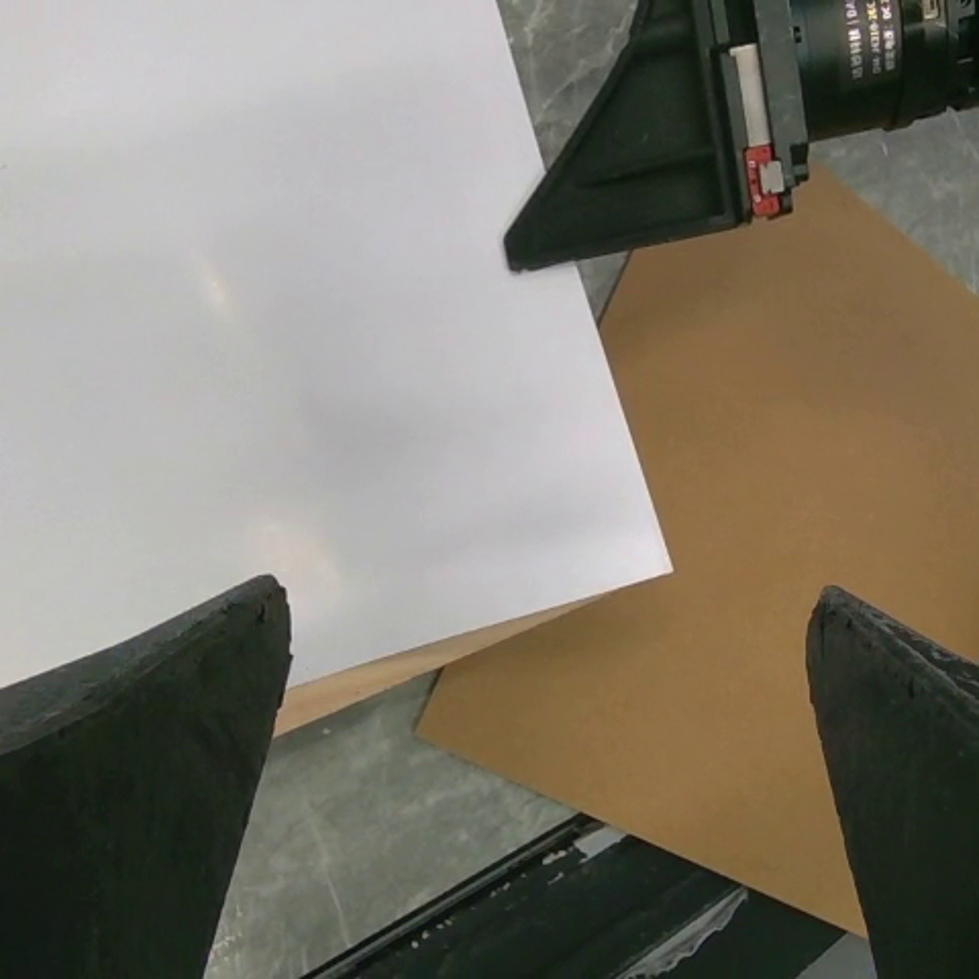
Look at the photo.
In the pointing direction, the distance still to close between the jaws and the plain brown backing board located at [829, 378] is 0.299 m.
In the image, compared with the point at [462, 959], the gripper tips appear higher.
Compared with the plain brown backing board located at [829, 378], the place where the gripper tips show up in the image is lower.
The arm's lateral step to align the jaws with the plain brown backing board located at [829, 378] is 0.147 m to the right.
